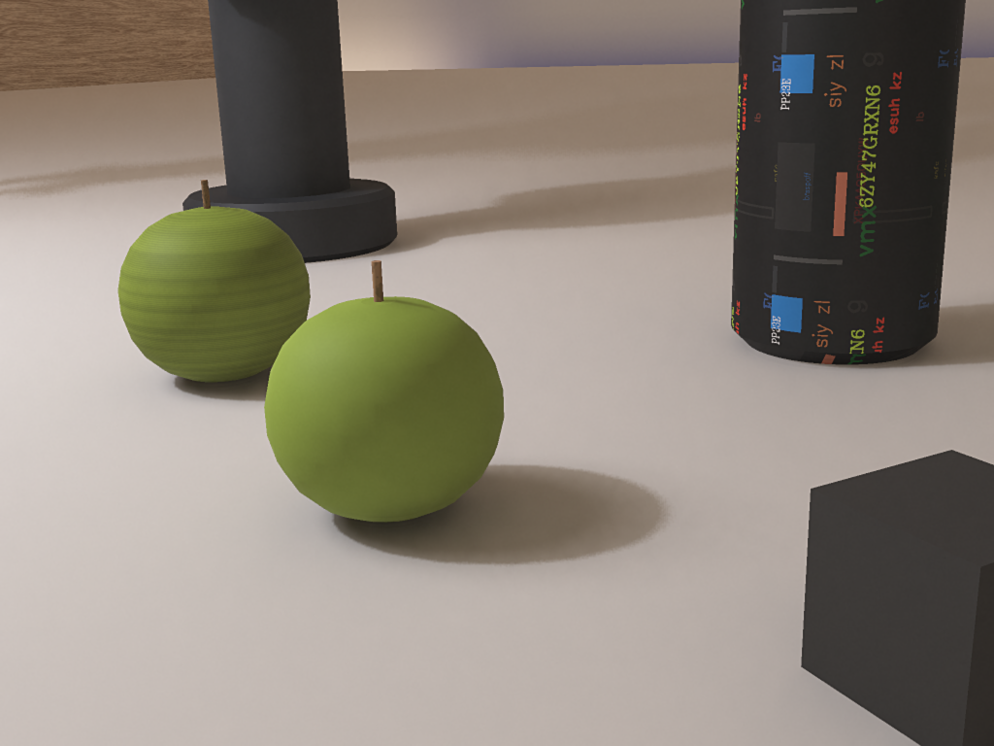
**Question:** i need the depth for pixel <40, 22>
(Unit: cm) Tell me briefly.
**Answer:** Along the camera's viewing axis, pixel <40, 22> is 425.1 centimeters out.

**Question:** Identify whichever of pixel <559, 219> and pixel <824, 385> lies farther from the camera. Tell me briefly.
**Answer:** Of pixel <559, 219> and pixel <824, 385>, the camera is farther from pixel <559, 219>.

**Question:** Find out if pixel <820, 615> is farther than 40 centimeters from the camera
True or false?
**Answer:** false

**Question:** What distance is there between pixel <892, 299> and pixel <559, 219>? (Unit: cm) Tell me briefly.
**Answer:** From pixel <892, 299> to pixel <559, 219> it is 38.8 centimeters.

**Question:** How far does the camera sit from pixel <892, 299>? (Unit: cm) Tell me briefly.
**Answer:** The depth of pixel <892, 299> is 39.7 centimeters.

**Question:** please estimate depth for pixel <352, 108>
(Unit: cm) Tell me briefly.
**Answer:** The range from the camera to pixel <352, 108> is 221.8 centimeters.

